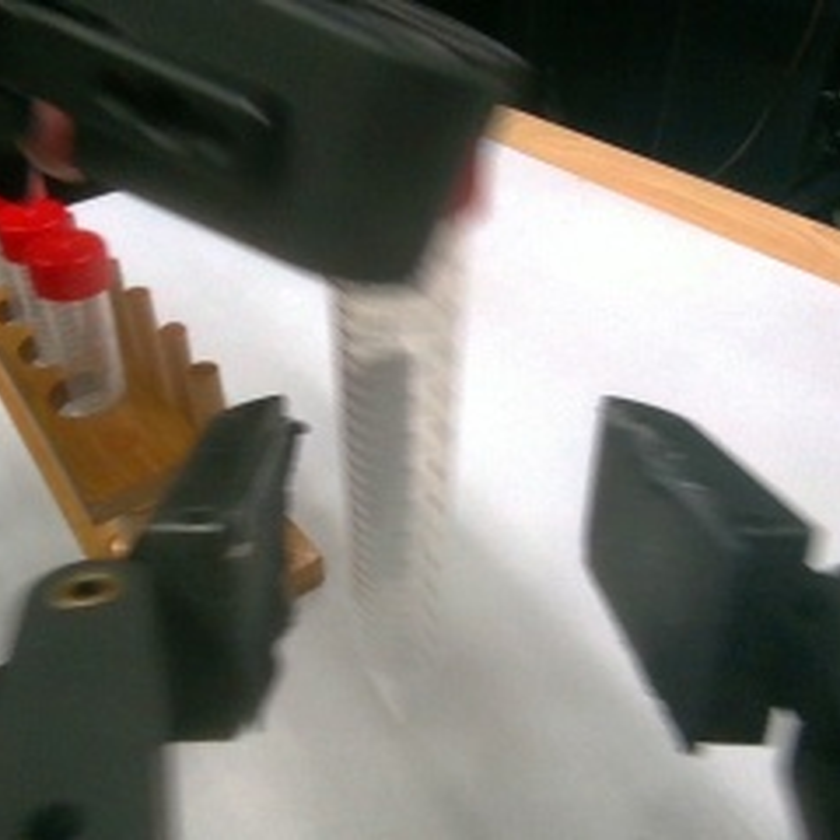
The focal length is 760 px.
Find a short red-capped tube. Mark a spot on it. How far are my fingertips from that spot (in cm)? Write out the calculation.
Where the fingertips would meet: pixel (425, 476), depth ≈ 11.2 cm
Short red-capped tube: pixel (71, 267), depth ≈ 19.3 cm
Ahead = object depth - fingertip depth = 19.3 - 11.2 = 8.1 cm
Right of the fingertips ≈ -8.4 cm
Down from the fingertips ≈ -4.7 cm
Straight-line distance = √(ahead² + right² + down²) = √(8.1² + (-8.4)² + (-4.7)²) = 12.6 cm
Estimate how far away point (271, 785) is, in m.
0.221
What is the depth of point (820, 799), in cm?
6.4
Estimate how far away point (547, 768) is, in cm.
22.1
